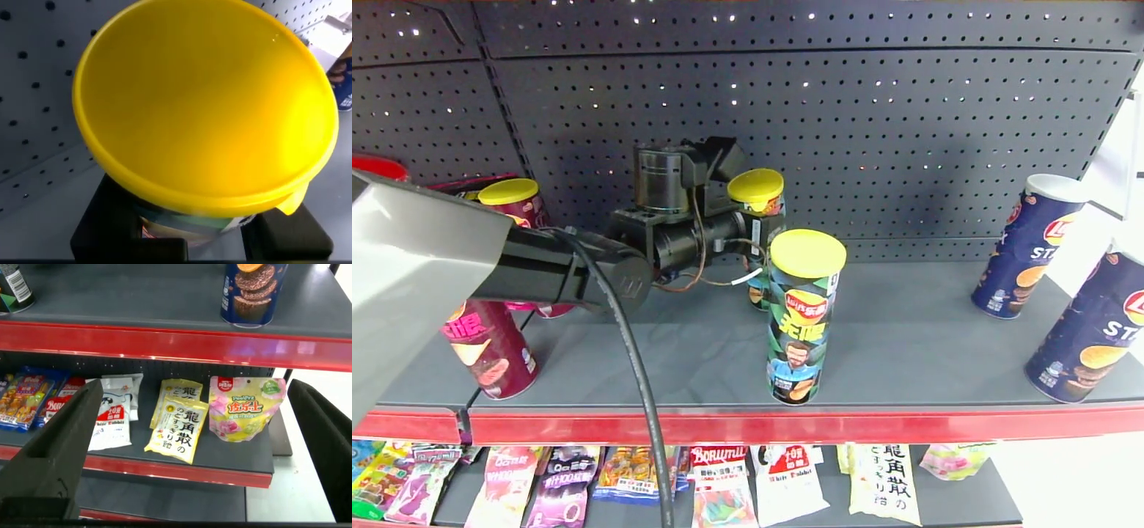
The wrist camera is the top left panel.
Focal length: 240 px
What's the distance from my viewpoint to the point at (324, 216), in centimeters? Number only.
27.7
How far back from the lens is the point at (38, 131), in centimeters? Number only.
22.8
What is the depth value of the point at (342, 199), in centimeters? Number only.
29.5
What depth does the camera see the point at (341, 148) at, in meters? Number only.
0.353
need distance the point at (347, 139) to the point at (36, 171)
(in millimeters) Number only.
423
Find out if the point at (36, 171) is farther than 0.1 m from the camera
Yes
